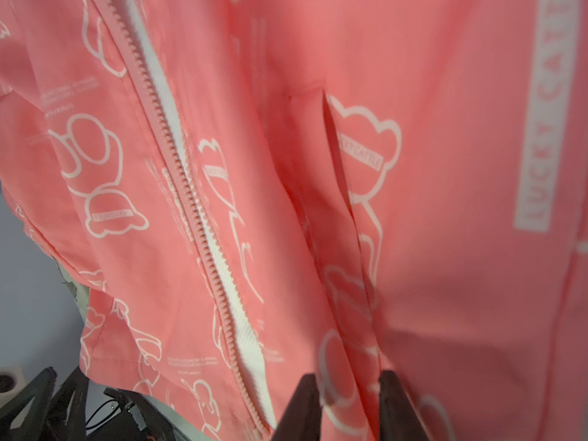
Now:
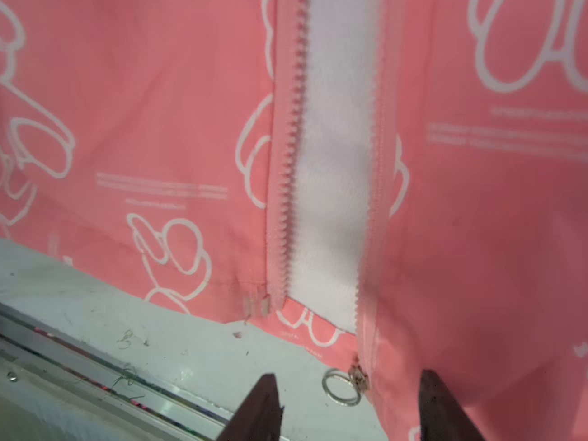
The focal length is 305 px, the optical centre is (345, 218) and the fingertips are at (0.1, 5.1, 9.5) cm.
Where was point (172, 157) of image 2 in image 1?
[190, 344]
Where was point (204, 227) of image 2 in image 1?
[210, 382]
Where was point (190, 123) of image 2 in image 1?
[192, 326]
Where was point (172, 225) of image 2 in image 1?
[196, 384]
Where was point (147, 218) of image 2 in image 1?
[187, 381]
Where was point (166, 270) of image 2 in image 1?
[207, 410]
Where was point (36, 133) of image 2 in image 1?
[144, 342]
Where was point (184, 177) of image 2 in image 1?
[197, 355]
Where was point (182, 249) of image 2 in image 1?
[205, 397]
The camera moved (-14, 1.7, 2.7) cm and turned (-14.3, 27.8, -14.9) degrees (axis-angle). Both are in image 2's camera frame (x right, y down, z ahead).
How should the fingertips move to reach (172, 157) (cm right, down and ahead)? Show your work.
Match in image 1: (190, 344)
Lens distortion: small
Corrected for the turn = (190, 344) rotated by (14.3, -27.8, 14.9) degrees = (-96, 217)
Parallax in x = -96 - 172 = -268 px
Pixels from centre = -96 - 345 = -441 px
Depth = (focal length * move right - pixels from centre * move ahead) / parallax = (305 * (-14) - (-441) * 2.7) / (-268) = (-4270 - (-1190.7)) / (-268) = -3079.3 / (-268) = 11.5 cm
Right of the camera = (x - centre x) * depth / focal length = (172 - 345) * 11.5 / 305 = -6.5 cm
Down from the camera = (y - centre y) * depth / focal length = (157 - 218) * 11.5 / 305 = -2.3 cm
From the fingertips = (right, down, depth) - fingertips = (-6.5, -2.3, 11.5) - (0.1, 5.1, 9.5) = (-6.6, -7.4, 2.0) cm
Would the fingertips close on that exact spot? no
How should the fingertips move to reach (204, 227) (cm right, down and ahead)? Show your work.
Match in image 1: (210, 382)
Lens distortion: small
Corrected for the turn = (210, 382) rotated by (14.3, -27.8, 14.9) degrees = (-57, 270)
Parallax in x = -57 - 204 = -261 px
Pixels from centre = -57 - 345 = -402 px
Depth = (focal length * move right - pixels from centre * move ahead) / parallax = (305 * (-14) - (-402) * 2.7) / (-261) = (-4270 - (-1085.4)) / (-261) = -3184.6 / (-261) = 12.2 cm
Right of the camera = (x - centre x) * depth / focal length = (204 - 345) * 12.2 / 305 = -5.6 cm
Down from the camera = (y - centre y) * depth / focal length = (227 - 218) * 12.2 / 305 = 0.4 cm
From the fingertips = (right, down, depth) - fingertips = (-5.6, 0.4, 12.2) - (0.1, 5.1, 9.5) = (-5.7, -4.7, 2.7) cm
Would the fingertips close on that exact spot? no
